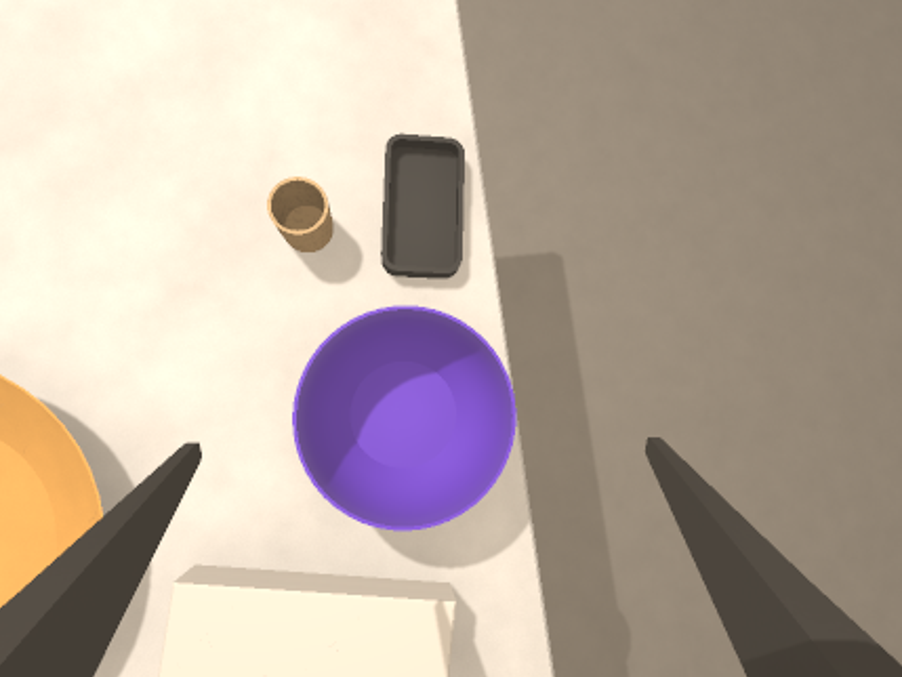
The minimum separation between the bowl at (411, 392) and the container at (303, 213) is 0.056 m.
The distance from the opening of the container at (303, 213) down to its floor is 0.033 m.
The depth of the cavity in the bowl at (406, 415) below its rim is 0.050 m.
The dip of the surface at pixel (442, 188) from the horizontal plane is 0°.
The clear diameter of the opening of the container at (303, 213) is 0.027 m.
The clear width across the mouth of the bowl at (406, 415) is 0.101 m.
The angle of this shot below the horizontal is 80°.
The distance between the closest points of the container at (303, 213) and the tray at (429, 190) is 0.028 m.
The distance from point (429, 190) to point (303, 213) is 0.076 m.
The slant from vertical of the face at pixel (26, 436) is 60°.
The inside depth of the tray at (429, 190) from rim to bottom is 0.010 m.
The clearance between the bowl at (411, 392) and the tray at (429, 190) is 0.036 m.
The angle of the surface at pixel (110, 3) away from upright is 90°.
